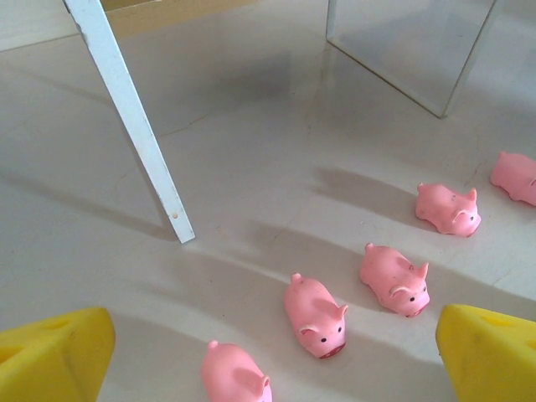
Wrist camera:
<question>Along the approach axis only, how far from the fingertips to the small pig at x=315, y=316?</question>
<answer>2.8 inches</answer>
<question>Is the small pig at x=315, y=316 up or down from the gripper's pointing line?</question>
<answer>down</answer>
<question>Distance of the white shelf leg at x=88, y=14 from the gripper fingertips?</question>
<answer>5.3 inches</answer>
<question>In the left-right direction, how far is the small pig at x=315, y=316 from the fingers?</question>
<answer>right 1.0 inches</answer>
